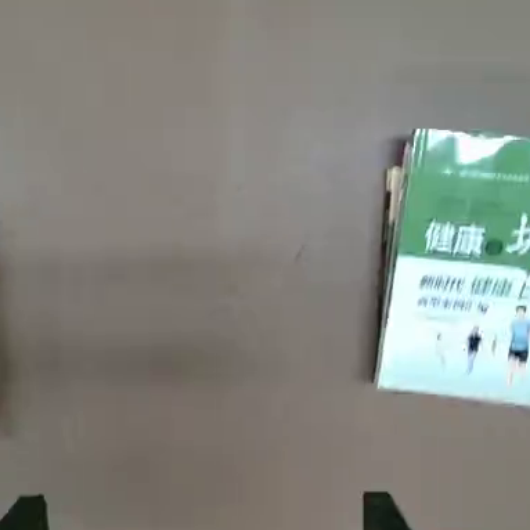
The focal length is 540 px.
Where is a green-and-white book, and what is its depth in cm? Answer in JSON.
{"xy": [494, 267], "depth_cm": 48.1}
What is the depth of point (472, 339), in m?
0.496
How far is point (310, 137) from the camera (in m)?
0.509
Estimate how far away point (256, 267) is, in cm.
53.6
